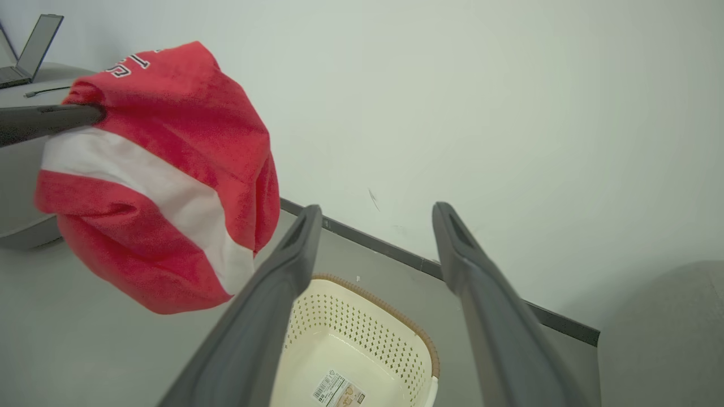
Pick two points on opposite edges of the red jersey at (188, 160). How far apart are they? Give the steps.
Actual size ≈ 13.9 cm
Opposite edges: (74, 253), (254, 108)
Apparent size = √((254 - 74)² + (253 - 108)²) = 231 px
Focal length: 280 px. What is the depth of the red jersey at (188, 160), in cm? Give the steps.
Distance = focal length · actual size / apparent size = 280 · 13.9 / 231 = 16.8 cm
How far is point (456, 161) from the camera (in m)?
0.54
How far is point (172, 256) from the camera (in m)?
0.17
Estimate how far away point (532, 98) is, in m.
0.42
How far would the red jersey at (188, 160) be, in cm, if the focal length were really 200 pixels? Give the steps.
Distance = focal length · actual size / apparent size = 200 · 13.9 / 231 = 12.0 cm
